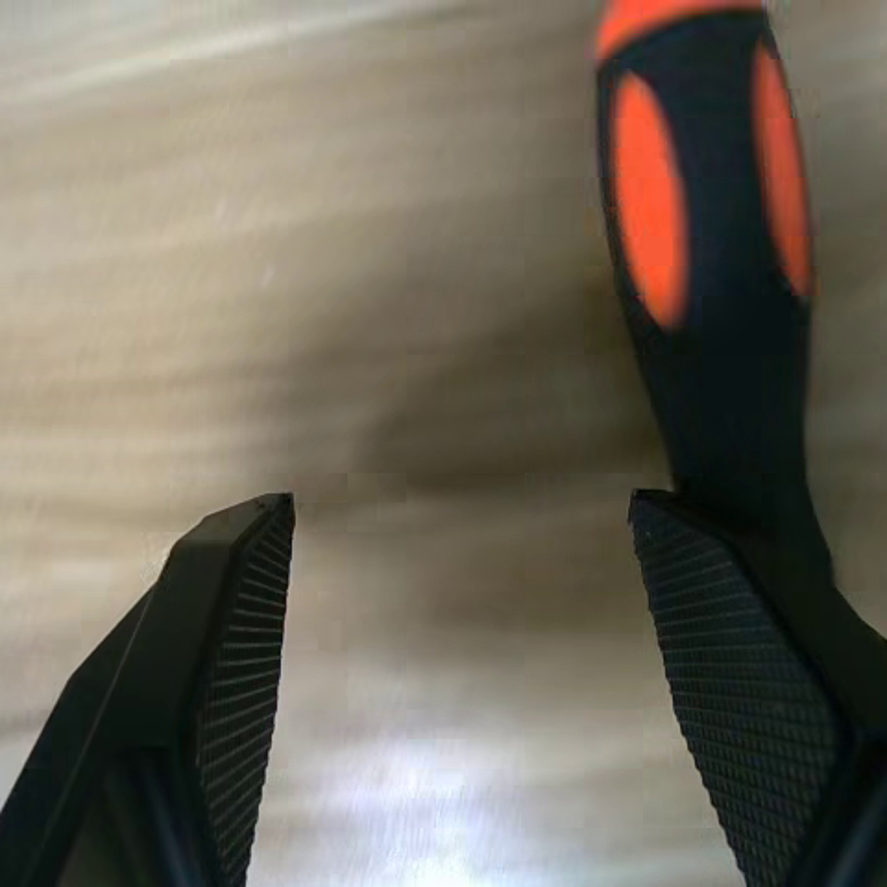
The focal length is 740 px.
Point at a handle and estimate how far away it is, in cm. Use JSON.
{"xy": [699, 148], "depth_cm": 9.1}
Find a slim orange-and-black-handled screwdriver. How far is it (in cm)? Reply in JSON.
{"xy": [712, 204], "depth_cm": 9.1}
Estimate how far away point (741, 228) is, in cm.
9.1
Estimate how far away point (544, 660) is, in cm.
11.6
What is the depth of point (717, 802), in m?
0.079
